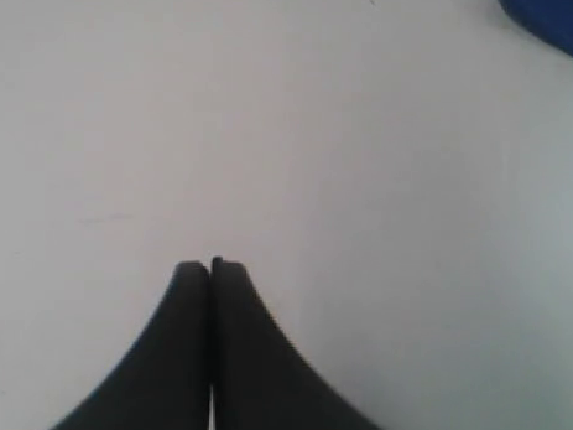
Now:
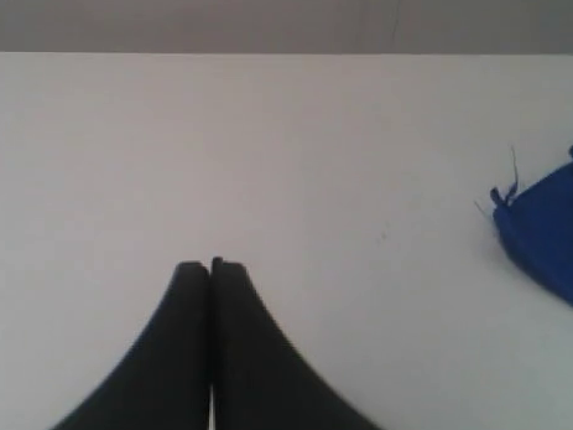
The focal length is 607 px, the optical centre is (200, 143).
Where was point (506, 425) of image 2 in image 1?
[495, 172]
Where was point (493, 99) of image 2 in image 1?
out of view
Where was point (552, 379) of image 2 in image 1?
[545, 127]
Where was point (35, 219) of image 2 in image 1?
out of view
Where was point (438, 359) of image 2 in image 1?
[427, 116]
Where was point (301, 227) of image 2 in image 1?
out of view
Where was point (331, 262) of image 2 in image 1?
[315, 30]
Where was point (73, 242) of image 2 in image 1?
[34, 28]
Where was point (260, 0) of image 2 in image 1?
out of view
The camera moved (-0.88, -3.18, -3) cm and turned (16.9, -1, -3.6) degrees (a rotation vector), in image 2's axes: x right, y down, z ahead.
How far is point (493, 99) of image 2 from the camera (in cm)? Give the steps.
In image 1: out of view, so can't triangulate
Depth by eye ≈ 63.3 cm
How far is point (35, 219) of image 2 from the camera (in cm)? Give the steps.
In image 1: out of view, so can't triangulate
Depth by eye ≈ 44.4 cm
